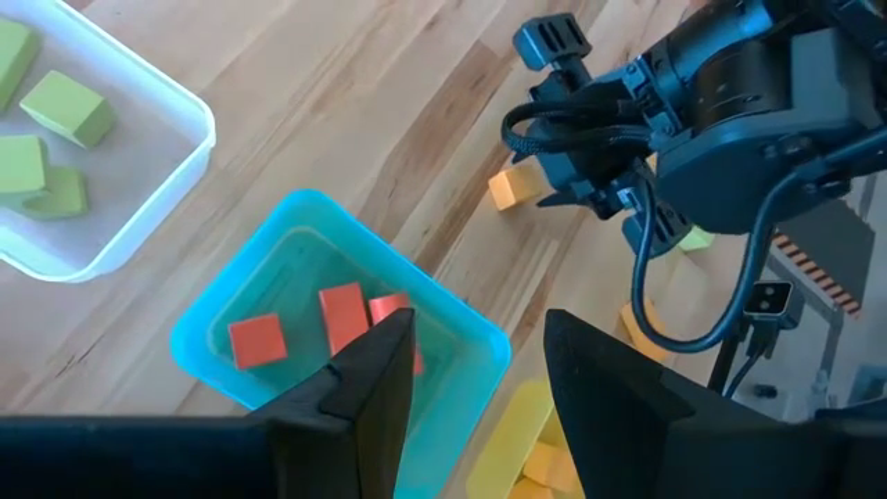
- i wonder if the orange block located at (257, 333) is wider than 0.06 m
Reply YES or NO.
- NO.
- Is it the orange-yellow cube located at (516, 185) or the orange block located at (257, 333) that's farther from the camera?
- The orange-yellow cube.
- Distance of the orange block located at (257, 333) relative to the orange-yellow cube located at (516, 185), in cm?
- 23.3 cm.
